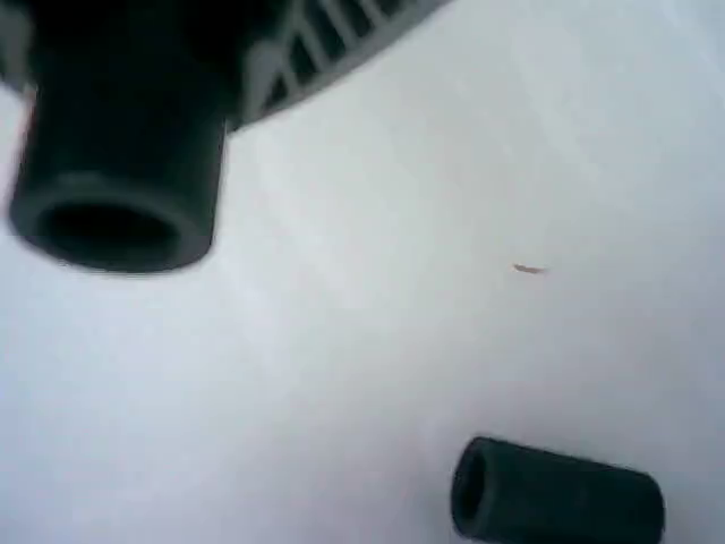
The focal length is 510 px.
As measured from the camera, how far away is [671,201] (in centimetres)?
20.2

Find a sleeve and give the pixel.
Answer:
[120, 166]

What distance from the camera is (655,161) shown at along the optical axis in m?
0.197

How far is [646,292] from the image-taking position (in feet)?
0.707

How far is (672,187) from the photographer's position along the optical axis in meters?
0.200

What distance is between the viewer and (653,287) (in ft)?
0.703
